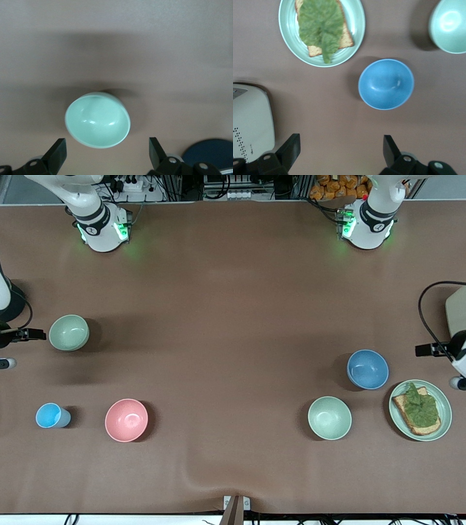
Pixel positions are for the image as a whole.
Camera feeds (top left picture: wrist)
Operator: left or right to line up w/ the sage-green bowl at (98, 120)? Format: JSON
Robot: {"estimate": "left"}
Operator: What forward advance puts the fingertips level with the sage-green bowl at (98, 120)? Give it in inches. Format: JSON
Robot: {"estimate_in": 6.9}
